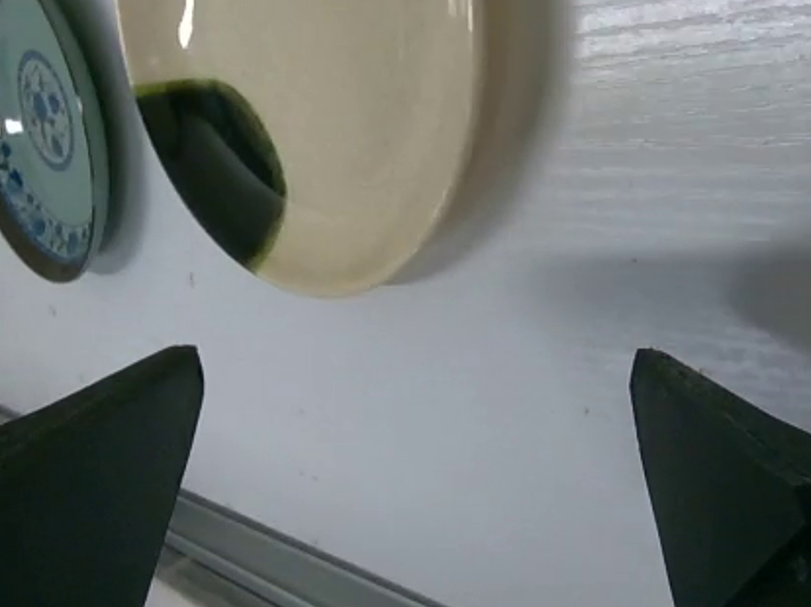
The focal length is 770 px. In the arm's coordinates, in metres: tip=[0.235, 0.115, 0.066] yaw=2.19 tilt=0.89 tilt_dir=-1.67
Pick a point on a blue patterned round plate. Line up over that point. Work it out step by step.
Blue patterned round plate: at (22, 91)
Where the gripper would land: (567, 293)
Offset right in the image ≈ -0.302 m
Offset up in the image ≈ 0.027 m
Image right, in the arm's axes = (cos(yaw), sin(yaw)) = (cos(2.19), sin(2.19)) = (-0.580, 0.814)
Image up, in the arm's axes = (-sin(yaw), cos(yaw)) = (-0.814, -0.580)
Move = offset right × image right + offset up × image up = -0.302 × (-0.580, 0.814) + 0.027 × (-0.814, -0.580) = (0.153, -0.261) m
New position = tip + move = (0.235, 0.115) + (0.153, -0.261) = (0.388, -0.146) m
Distance to move = √(0.153² + (-0.261)²) = 0.303 m
Lined up before moving (within 0.02 m)? 0.303 ≥ 0.02, so no
